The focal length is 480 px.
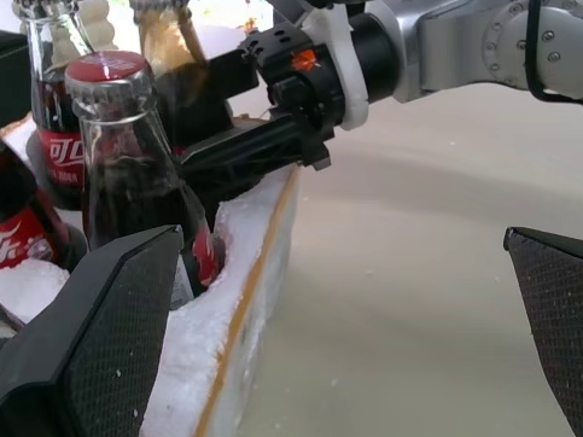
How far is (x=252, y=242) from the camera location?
0.213 meters

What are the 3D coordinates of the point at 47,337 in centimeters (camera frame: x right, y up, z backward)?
(-3.2, -1.6, -6.3)

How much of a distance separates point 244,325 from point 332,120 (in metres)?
0.106

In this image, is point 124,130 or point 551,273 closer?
point 551,273

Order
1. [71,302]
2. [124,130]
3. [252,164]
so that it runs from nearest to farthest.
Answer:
[71,302] → [124,130] → [252,164]

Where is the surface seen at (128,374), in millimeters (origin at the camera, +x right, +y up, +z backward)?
(-25, -24, -74)

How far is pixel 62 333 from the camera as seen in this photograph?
0.206ft

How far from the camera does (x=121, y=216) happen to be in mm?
180

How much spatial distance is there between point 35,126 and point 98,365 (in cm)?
24.8

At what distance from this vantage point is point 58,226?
236mm

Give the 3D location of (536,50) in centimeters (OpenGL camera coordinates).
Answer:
(11.7, 8.0, -22.1)

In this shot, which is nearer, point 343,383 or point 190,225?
point 190,225

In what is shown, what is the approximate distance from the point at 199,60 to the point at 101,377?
19.3 cm

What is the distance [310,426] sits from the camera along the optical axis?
0.250m

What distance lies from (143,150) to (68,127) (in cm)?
11.2

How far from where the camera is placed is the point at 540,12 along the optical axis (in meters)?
0.213

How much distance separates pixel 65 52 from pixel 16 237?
102 mm

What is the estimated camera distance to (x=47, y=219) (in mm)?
228

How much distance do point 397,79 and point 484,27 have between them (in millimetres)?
48

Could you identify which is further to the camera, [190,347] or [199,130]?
[199,130]

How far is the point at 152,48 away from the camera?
229 millimetres

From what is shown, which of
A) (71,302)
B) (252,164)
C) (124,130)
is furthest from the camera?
(252,164)

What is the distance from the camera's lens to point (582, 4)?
21.2 centimetres
